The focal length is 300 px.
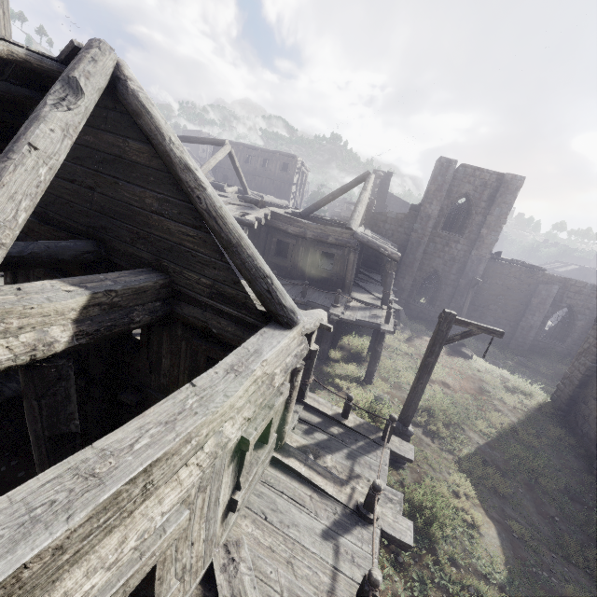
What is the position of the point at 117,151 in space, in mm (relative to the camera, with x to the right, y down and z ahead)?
(-3174, -2571, 5223)

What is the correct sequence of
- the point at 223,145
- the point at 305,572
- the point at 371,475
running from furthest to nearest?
the point at 223,145 > the point at 371,475 > the point at 305,572

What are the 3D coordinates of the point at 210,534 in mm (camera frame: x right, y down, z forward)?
(-1141, 3062, 3865)

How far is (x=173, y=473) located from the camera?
2.43 m

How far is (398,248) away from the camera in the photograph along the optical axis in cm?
2419

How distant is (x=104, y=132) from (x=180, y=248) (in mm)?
2474

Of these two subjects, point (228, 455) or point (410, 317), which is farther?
point (410, 317)

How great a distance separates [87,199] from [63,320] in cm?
309

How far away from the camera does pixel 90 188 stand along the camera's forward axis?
5590 millimetres

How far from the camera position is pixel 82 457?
6.28 feet

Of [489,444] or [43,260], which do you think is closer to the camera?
[43,260]

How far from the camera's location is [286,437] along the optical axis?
678 cm

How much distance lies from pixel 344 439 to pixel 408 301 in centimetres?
1970

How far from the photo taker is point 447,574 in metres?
6.13

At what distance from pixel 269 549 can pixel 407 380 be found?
11.4 m

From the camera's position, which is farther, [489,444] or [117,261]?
[489,444]

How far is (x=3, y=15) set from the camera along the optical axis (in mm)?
8680

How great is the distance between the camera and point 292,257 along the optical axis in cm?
1538

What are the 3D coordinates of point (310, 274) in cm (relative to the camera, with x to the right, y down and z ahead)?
(60, -122, 1526)

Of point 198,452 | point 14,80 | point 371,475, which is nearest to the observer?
point 198,452

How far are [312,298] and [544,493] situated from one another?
1062 centimetres

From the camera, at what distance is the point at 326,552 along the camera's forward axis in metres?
4.72

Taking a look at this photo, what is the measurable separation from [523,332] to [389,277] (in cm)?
1647
